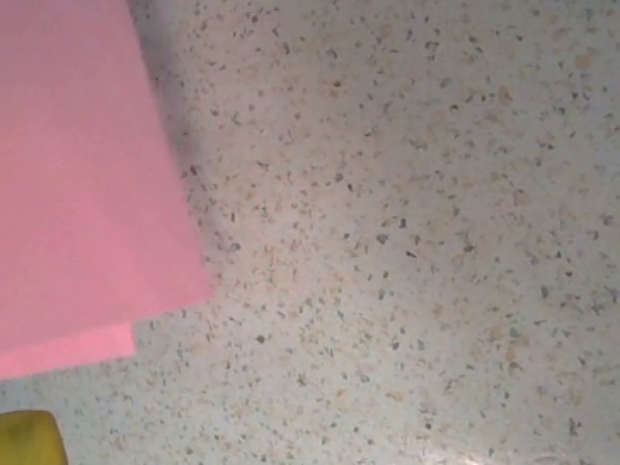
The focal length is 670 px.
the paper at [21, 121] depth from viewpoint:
221 mm
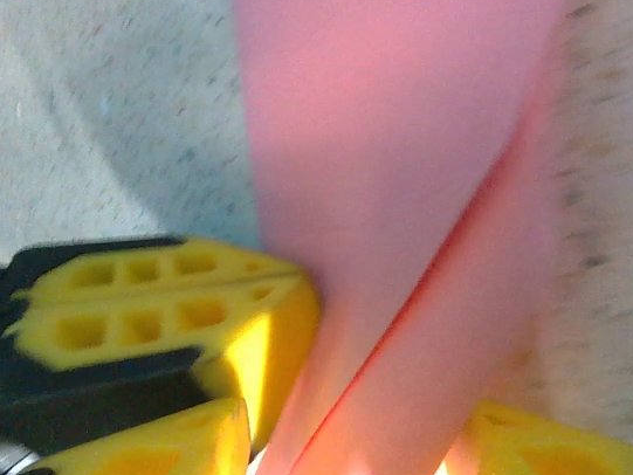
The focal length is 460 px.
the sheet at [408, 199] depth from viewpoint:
102 mm
